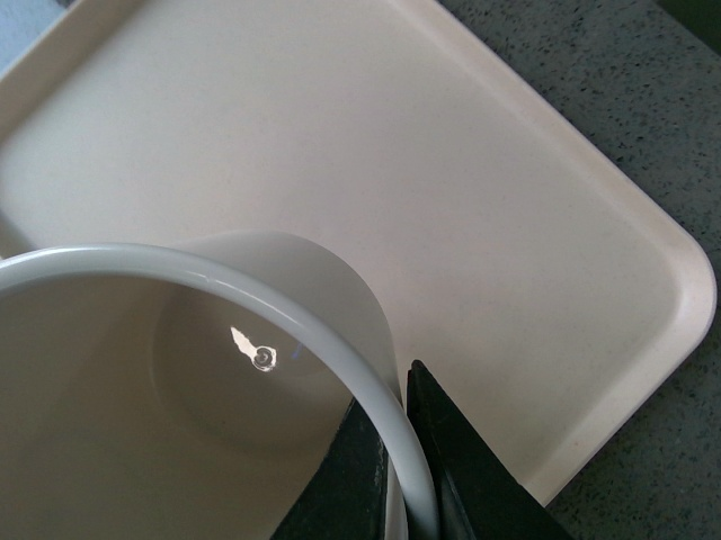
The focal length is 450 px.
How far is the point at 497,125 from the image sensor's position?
204mm

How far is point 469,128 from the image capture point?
0.205m

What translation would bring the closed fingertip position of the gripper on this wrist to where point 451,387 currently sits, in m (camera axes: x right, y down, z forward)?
(0.032, 0.027, 0.097)

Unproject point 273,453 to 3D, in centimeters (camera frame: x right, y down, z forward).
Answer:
(-3.1, 6.3, 15.6)

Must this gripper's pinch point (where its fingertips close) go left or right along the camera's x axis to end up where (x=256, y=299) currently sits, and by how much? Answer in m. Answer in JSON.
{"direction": "left", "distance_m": 0.022}

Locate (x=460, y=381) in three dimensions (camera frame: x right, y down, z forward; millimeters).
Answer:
(44, 47, 197)

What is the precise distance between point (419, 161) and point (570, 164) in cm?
6.8

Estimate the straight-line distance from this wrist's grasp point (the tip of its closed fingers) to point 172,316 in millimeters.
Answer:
90

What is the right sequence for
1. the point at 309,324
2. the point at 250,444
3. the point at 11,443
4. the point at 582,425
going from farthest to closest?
the point at 582,425 > the point at 250,444 > the point at 11,443 > the point at 309,324

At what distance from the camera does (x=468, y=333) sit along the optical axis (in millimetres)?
199

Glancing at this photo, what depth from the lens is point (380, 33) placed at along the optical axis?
208 millimetres

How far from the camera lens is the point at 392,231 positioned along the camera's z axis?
202 mm

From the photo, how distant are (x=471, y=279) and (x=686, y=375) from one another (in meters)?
0.105

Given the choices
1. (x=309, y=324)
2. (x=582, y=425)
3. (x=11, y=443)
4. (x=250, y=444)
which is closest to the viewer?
(x=309, y=324)

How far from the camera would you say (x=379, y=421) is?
0.067m

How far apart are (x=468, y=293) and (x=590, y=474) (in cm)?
9.6

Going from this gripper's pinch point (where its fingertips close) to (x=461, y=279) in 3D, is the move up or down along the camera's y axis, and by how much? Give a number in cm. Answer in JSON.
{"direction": "up", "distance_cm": 2.1}

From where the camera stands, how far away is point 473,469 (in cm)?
6.7

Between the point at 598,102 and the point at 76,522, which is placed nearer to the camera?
the point at 76,522

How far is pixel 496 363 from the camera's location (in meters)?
0.198

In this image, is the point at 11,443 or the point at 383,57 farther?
the point at 383,57

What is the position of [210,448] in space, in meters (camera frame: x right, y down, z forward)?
(-0.051, 0.058, 0.150)

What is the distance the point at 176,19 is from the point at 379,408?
21.9 centimetres

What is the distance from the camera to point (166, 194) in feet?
0.667

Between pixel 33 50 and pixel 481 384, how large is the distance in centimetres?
24.7

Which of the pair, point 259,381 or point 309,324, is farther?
point 259,381

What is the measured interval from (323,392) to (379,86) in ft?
0.455
